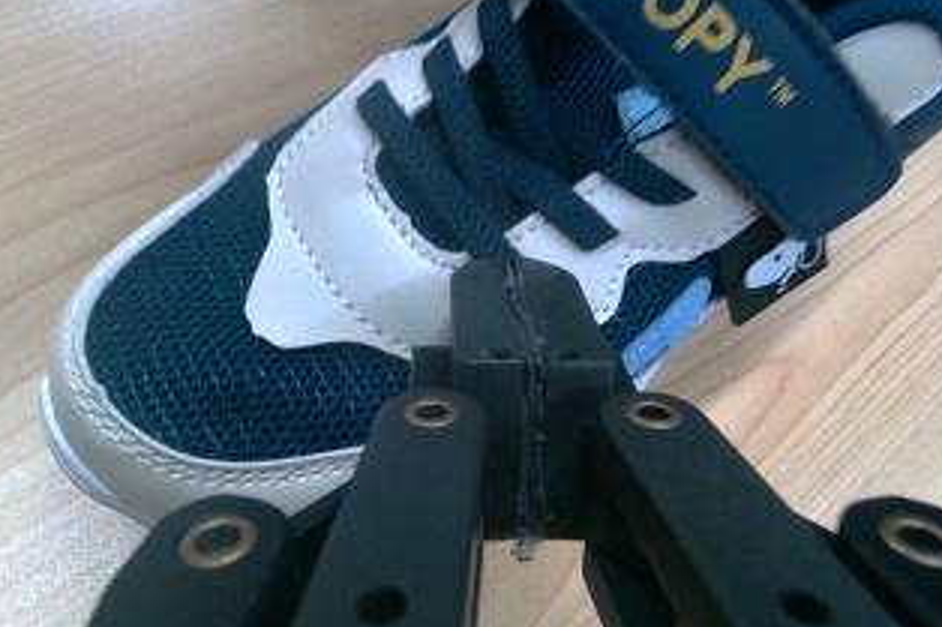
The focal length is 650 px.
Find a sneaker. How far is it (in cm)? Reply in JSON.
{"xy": [649, 118], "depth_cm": 10.4}
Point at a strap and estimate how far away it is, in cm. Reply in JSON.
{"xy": [715, 31], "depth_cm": 8.9}
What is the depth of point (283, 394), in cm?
10.2
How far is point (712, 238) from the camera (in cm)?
11.0
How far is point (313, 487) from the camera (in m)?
0.097
